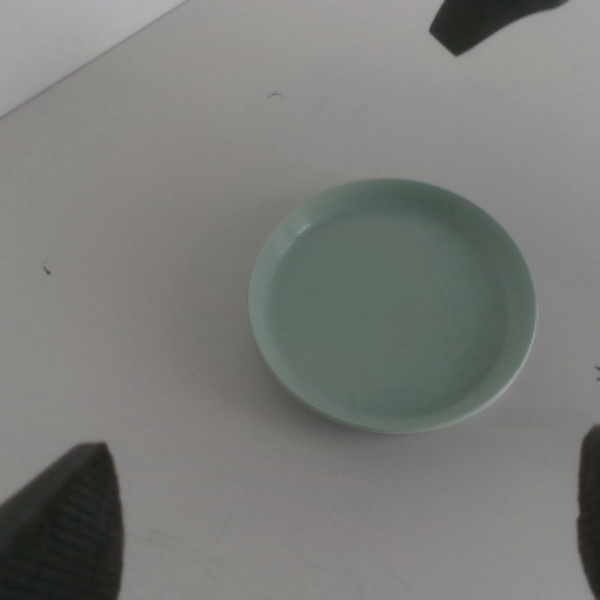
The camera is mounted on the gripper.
- side-to-side offset of the pale mint green bowl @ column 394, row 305 from fingertips
[centimetres] Tell me briefly.
- 4 cm to the right, more or less.
- How far forward until the jaws are level with the pale mint green bowl? [centimetres] Tell me briefly.
- 39 cm in the pointing direction.
